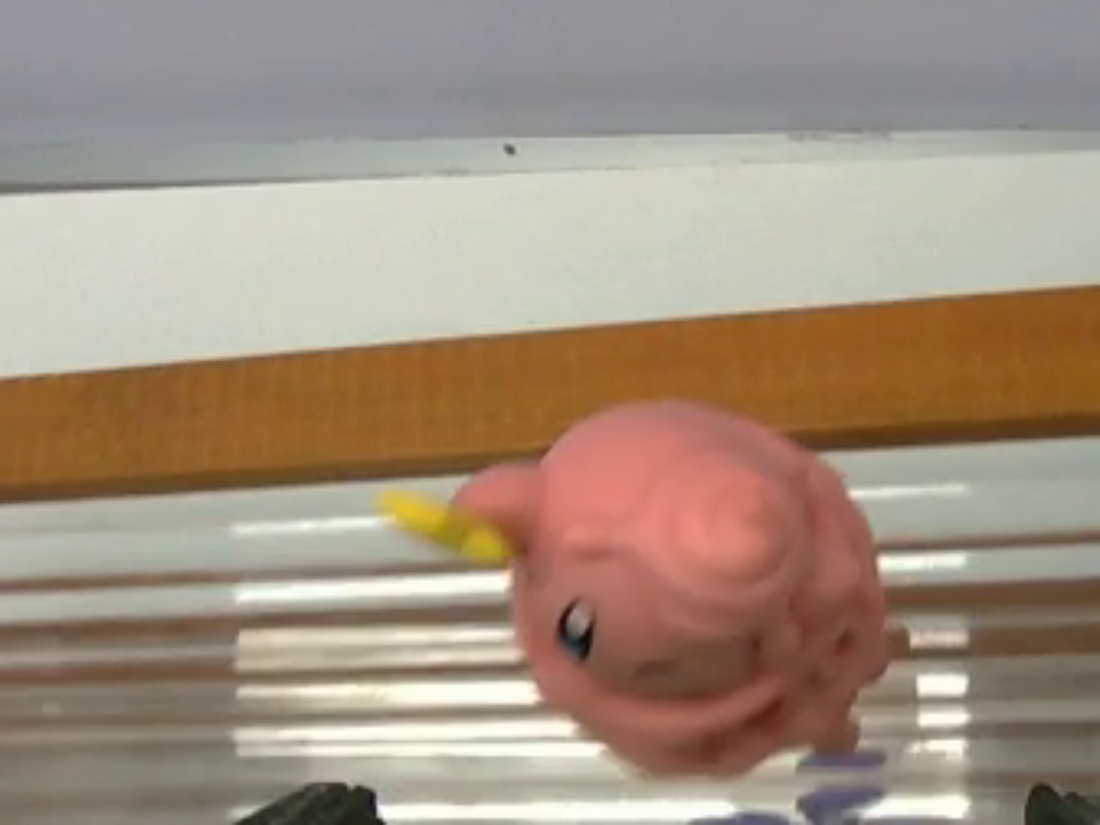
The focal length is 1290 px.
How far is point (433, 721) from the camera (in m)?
0.19
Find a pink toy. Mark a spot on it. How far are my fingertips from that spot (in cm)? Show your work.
Where the fingertips would meet: at (678, 741), depth ≈ 14.9 cm
Pink toy: at (698, 597), depth ≈ 11.0 cm
Forward = object depth - fingertip depth = 11.0 - 14.9 = -3.9 cm
Right of the fingertips ≈ 0.3 cm
Down from the fingertips ≈ -1.7 cm
Total distance = √(forward² + right² + down²) = √((-3.9)² + 0.3² + (-1.7)²) = 4.3 cm
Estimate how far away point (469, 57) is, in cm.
51.2
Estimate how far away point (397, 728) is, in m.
0.19
